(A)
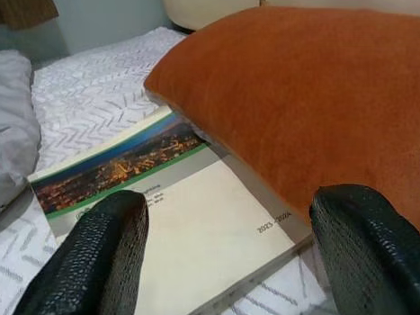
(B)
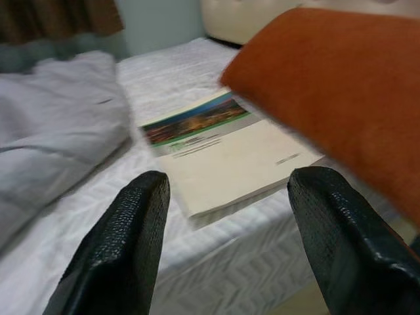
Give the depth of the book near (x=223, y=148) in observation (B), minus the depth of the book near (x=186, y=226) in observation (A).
9.7 centimetres
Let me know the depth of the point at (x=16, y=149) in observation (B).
34.7 centimetres
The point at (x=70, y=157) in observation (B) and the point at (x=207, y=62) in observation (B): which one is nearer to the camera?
the point at (x=70, y=157) in observation (B)
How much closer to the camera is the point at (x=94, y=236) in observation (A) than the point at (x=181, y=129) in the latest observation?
41.1 centimetres
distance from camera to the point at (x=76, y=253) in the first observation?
6.6 centimetres
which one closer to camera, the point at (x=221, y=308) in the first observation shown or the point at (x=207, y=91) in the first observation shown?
the point at (x=221, y=308) in the first observation shown
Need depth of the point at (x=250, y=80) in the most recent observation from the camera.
51.7 centimetres
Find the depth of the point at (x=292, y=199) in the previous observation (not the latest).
27.4 centimetres
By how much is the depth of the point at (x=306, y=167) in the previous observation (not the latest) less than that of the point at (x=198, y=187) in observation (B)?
8.2 centimetres
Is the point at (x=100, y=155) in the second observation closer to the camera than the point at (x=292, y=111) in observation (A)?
no
